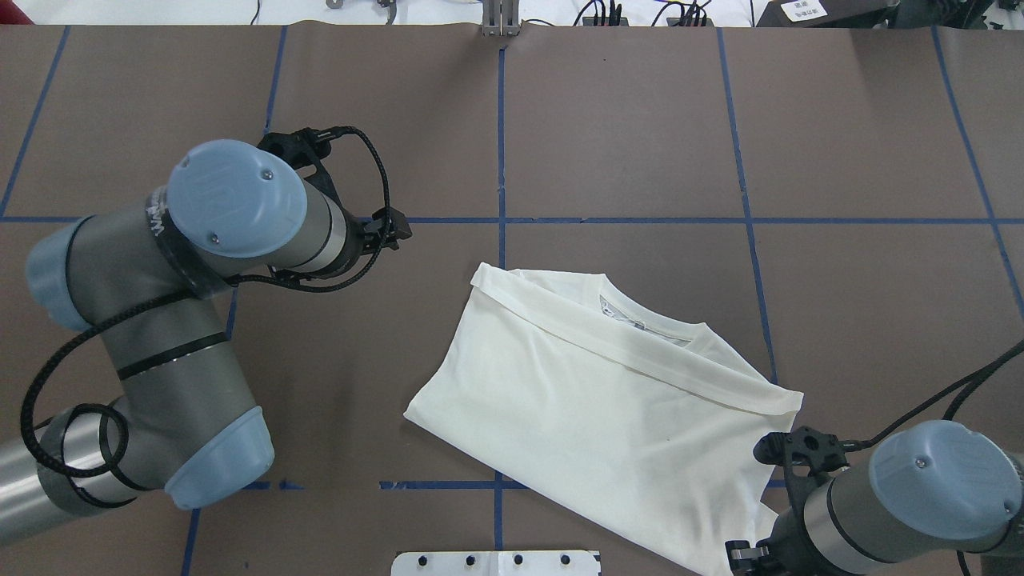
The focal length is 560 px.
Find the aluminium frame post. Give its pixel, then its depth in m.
(501, 18), 0.990 m
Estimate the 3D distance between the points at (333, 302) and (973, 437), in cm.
75.8
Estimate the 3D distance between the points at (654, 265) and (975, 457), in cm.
52.4
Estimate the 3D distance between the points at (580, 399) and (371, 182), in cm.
48.9
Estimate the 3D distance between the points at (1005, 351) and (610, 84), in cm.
73.2
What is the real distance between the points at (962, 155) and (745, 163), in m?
0.37
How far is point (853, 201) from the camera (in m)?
0.93
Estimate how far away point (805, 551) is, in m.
0.49
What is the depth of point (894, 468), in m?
0.40
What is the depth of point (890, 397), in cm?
80.4
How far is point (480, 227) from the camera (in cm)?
89.4
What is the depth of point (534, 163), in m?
0.94
